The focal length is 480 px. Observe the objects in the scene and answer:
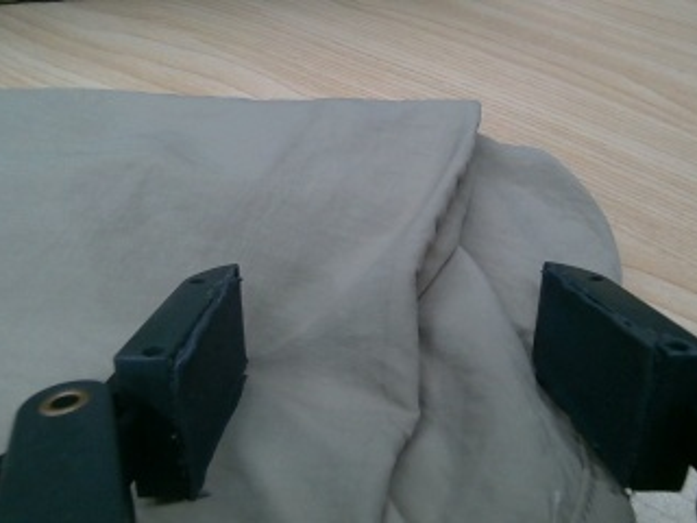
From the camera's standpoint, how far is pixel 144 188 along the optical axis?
165 mm

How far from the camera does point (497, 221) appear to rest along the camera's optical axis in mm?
156

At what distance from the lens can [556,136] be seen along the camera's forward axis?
7.67 inches

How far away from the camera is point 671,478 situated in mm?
72

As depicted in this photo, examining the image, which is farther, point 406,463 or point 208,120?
point 208,120

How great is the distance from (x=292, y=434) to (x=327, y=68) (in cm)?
18.2

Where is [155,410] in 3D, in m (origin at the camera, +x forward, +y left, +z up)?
(0.066, 0.027, -0.021)

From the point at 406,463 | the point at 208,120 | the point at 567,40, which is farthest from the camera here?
the point at 567,40

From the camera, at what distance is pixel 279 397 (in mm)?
100

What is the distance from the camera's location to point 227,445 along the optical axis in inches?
3.65

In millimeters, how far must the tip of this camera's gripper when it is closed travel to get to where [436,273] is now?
22

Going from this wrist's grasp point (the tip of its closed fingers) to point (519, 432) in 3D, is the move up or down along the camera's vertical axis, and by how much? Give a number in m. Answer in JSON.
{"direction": "down", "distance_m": 0.027}

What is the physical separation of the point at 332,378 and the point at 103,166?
0.409ft

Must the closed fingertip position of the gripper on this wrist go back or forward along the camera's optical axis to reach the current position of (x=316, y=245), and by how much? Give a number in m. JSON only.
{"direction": "forward", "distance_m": 0.027}

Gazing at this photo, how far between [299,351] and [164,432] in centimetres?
4.6

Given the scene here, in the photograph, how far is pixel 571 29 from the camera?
24.4 cm

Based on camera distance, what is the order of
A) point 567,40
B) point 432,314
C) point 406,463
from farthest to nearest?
point 567,40, point 432,314, point 406,463

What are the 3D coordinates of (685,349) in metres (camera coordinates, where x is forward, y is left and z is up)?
(0.067, -0.048, -0.013)

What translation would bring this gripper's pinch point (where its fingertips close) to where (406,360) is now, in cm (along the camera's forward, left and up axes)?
(-0.9, -0.3, -1.5)

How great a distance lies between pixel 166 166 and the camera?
0.170m

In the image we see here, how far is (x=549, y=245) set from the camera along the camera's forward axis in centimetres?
14.5

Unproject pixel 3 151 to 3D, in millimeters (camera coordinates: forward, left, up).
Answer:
(180, 132, 42)

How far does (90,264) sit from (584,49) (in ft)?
0.788

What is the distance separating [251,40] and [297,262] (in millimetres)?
157

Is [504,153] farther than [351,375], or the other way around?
[504,153]

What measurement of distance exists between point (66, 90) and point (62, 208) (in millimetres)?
67
